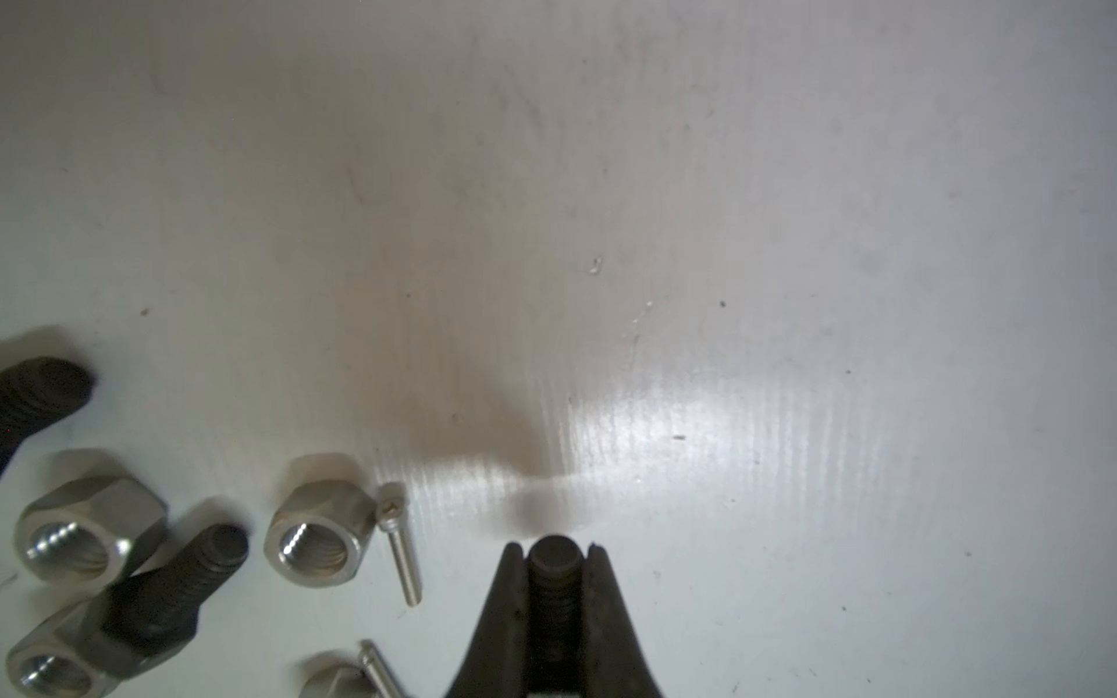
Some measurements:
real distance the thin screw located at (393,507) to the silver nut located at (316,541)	2.1 centimetres
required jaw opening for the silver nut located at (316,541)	2.4 centimetres
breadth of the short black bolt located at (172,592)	1.3 centimetres
